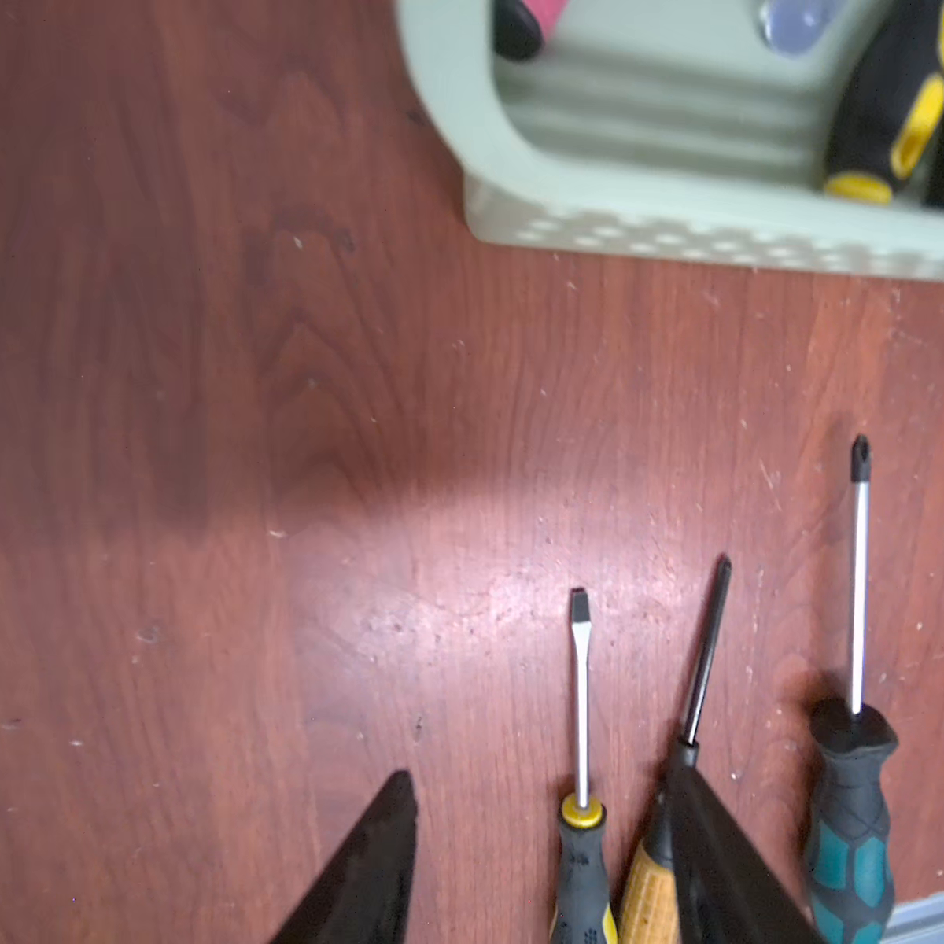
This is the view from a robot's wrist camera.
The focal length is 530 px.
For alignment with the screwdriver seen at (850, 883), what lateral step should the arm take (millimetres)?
right: 116
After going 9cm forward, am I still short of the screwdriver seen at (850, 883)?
no
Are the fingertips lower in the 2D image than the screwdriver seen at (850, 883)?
no
